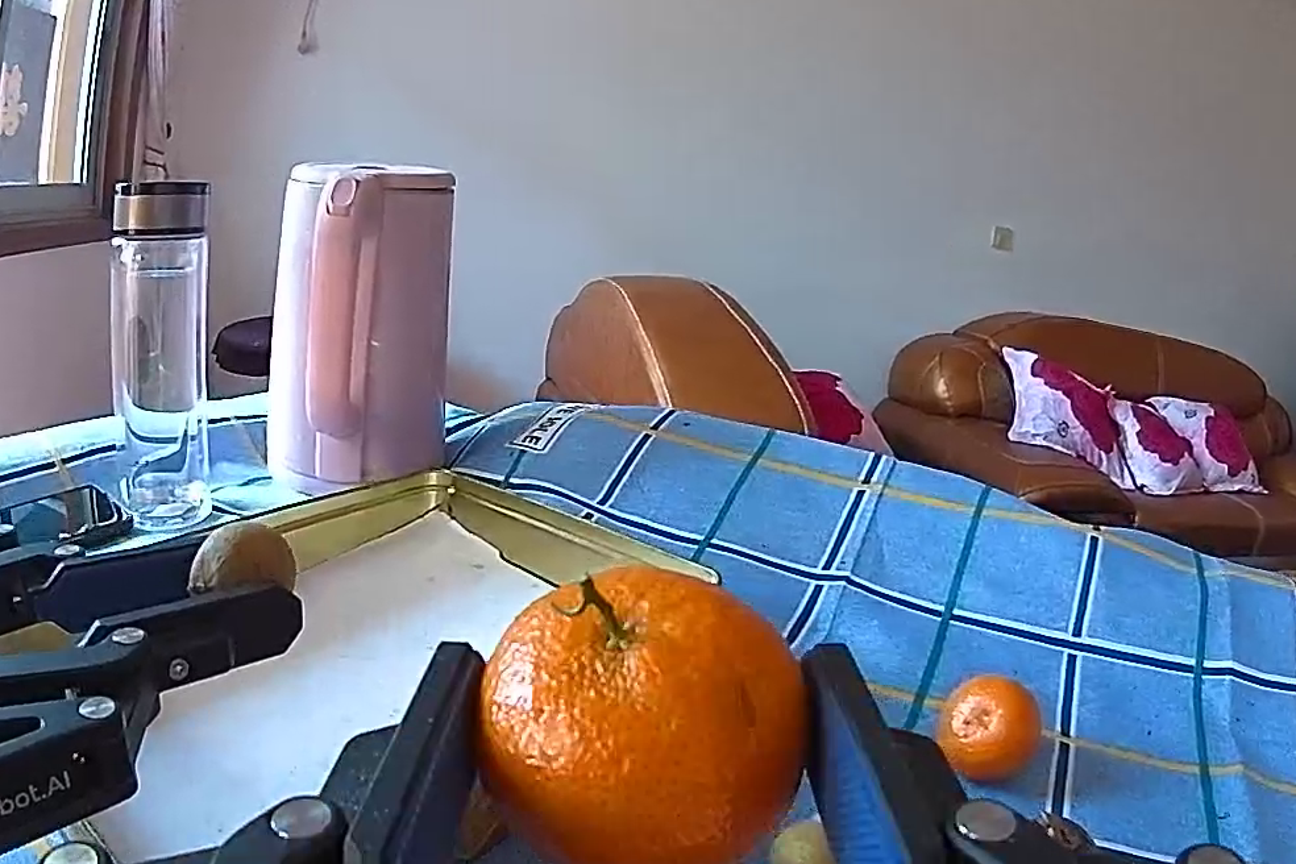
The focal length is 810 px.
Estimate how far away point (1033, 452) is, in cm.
218.8
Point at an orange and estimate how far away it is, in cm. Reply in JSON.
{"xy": [644, 714], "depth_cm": 9.3}
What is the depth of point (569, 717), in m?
0.09
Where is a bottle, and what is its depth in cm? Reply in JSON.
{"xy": [162, 221], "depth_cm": 40.3}
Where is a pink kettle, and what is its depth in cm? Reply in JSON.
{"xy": [360, 335], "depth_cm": 48.0}
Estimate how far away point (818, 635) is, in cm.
42.1
